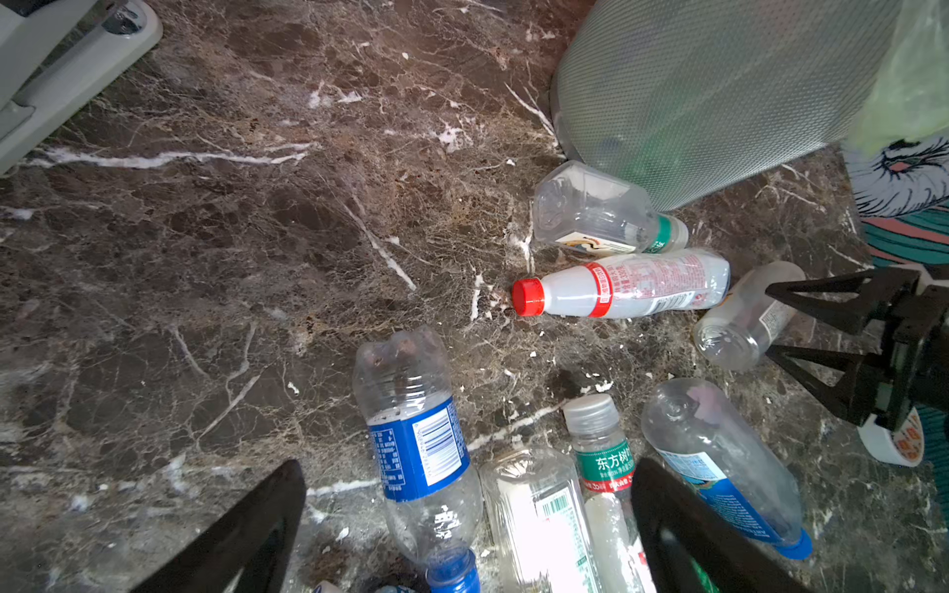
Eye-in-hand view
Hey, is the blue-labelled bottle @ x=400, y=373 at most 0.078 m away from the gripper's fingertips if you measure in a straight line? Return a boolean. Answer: false
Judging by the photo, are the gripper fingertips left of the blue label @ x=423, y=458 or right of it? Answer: right
